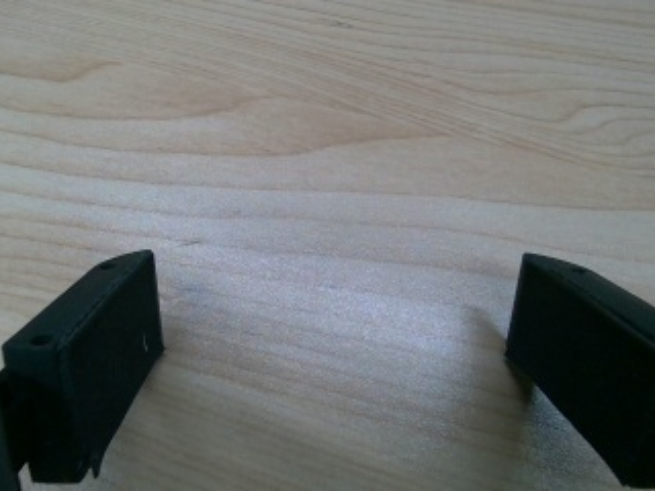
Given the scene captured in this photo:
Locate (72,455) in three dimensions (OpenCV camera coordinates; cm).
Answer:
(-3.6, 3.0, 6.0)

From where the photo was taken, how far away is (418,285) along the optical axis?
0.11m

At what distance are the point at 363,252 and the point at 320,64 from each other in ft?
0.23

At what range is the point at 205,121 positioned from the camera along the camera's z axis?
0.427 ft

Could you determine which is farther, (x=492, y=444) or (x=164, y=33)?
(x=164, y=33)

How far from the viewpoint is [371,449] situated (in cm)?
9.1

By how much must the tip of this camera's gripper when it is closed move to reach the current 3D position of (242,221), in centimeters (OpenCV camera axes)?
(-2.3, -1.5, 0.2)

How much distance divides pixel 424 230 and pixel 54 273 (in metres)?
0.09

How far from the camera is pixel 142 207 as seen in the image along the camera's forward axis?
11.5 cm

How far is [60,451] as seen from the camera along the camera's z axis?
0.194ft

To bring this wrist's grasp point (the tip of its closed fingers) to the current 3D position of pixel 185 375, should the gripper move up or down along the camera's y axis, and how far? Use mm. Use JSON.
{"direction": "down", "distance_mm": 20}

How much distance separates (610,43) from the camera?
0.16 meters

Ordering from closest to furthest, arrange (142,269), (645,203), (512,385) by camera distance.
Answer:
(142,269), (512,385), (645,203)

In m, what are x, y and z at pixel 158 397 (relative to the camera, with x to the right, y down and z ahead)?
(-0.036, 0.033, 0.092)

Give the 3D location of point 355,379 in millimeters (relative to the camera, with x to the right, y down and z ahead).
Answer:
(6, 29, 98)

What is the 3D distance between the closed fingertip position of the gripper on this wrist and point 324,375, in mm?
25

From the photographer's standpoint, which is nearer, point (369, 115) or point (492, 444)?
point (492, 444)

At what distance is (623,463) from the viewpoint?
6.7 centimetres

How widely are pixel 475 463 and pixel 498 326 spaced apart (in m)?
0.03

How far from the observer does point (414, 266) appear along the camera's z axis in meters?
0.11

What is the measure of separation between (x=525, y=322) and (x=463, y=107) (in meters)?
0.08

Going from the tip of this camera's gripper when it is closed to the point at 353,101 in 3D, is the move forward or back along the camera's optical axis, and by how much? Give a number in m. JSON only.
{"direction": "forward", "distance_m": 0.025}

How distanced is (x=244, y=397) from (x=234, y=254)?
0.04 metres

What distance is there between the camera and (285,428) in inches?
3.62

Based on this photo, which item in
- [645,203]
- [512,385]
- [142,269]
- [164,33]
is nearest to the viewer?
[142,269]

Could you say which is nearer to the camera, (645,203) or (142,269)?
(142,269)

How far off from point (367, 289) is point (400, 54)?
8.6 cm
